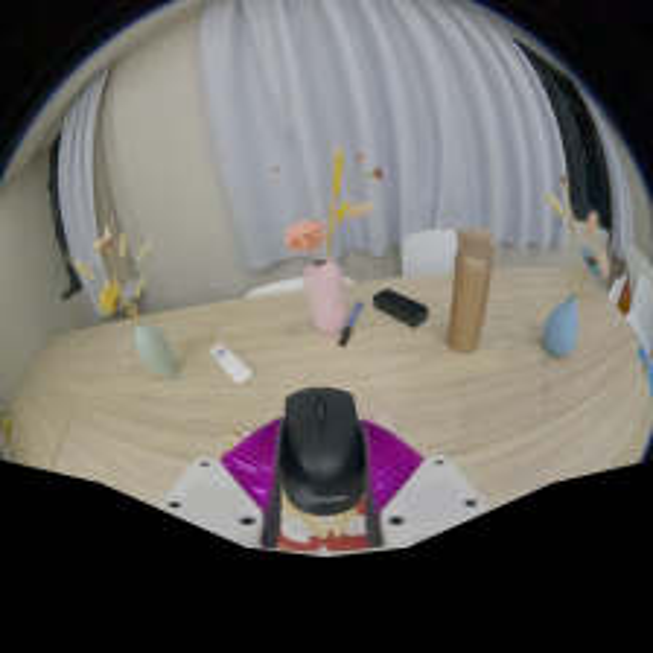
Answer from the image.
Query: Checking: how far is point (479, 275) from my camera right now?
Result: 32.7 centimetres.
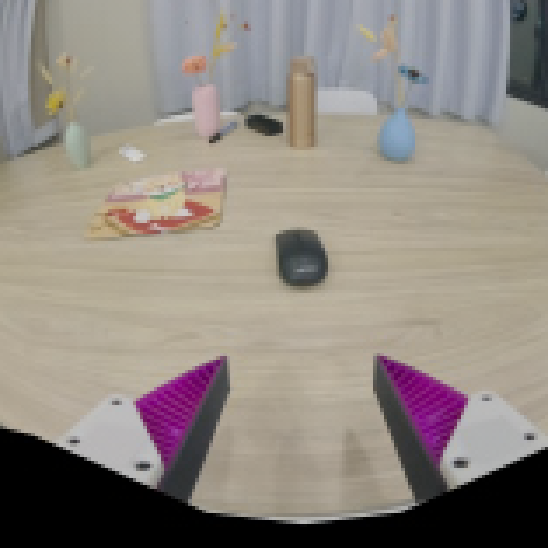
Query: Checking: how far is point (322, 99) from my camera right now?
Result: 116.1 centimetres.
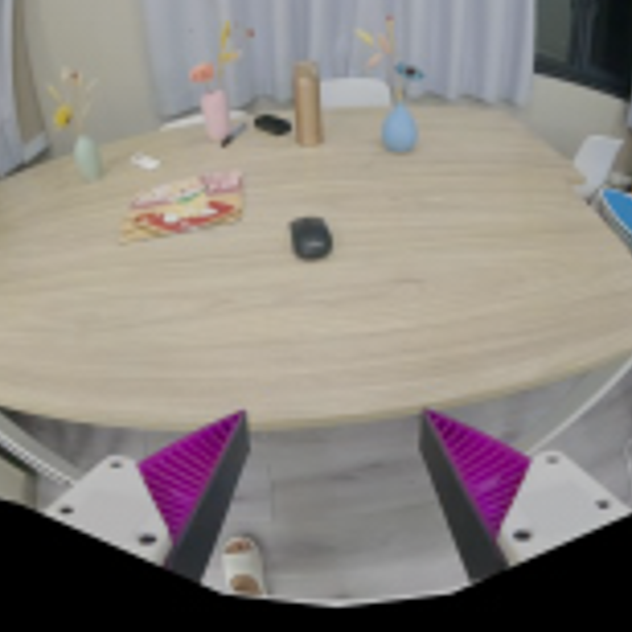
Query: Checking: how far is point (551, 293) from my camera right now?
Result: 47.5 centimetres.
